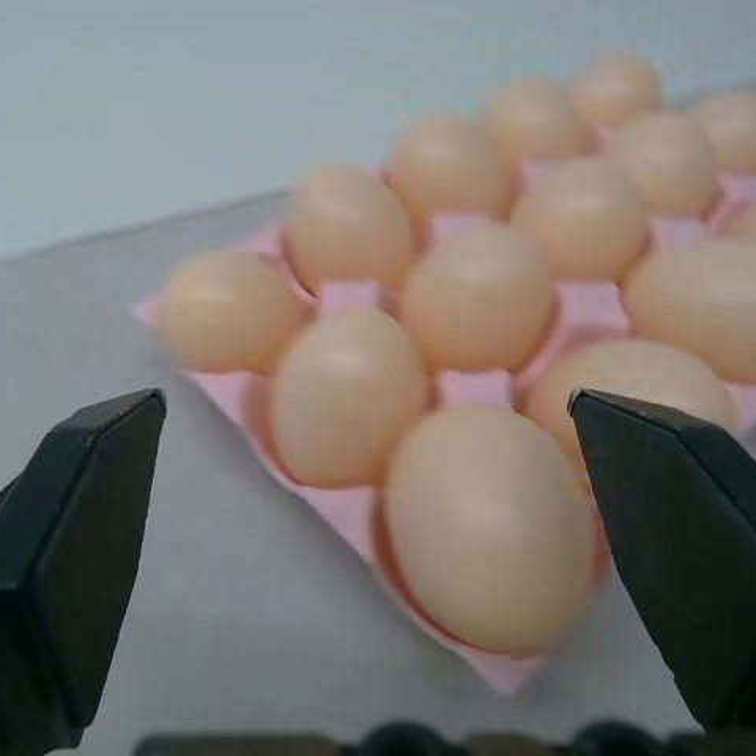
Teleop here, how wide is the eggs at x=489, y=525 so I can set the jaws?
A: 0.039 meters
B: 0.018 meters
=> A
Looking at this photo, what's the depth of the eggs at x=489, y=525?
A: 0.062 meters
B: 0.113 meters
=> B
